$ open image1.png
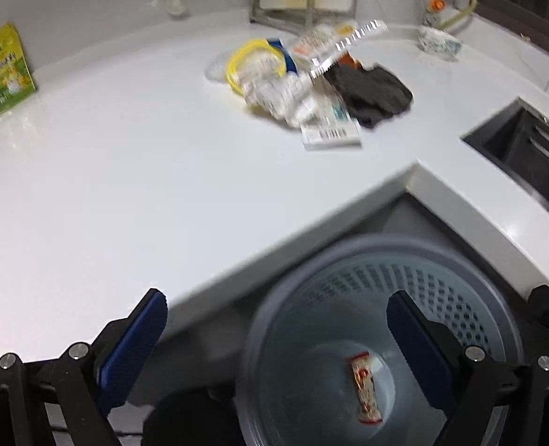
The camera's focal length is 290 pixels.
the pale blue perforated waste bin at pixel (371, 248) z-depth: 26.0 centimetres
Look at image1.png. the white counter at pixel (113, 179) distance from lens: 21.5 centimetres
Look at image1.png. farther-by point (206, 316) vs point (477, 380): 13.2 centimetres
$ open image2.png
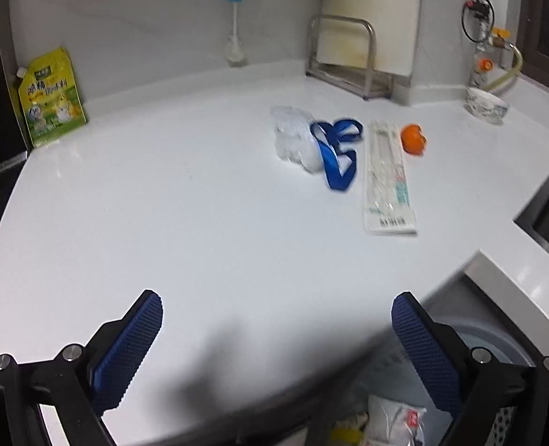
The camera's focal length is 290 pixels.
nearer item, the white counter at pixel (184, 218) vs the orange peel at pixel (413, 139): The white counter
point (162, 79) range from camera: 52.4 centimetres
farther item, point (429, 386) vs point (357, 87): Point (357, 87)
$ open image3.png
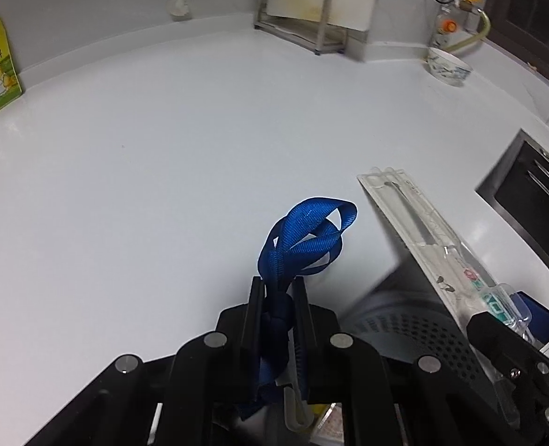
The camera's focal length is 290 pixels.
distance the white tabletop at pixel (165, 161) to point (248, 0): 53.0 centimetres
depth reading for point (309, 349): 7.7 centimetres
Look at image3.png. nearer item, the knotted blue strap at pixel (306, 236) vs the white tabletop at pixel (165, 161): The knotted blue strap
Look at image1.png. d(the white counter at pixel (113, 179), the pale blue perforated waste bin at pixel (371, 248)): 24.0 centimetres
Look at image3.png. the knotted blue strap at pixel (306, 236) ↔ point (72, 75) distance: 52.5 centimetres
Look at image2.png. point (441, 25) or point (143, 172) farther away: Point (441, 25)
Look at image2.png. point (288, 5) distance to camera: 52.9 centimetres
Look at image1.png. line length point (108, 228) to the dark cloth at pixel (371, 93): 26.6 centimetres
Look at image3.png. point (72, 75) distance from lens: 37.4 centimetres
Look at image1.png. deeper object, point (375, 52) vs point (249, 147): Point (375, 52)
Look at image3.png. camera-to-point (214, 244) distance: 20.1 centimetres
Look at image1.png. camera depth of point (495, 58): 48.0 centimetres
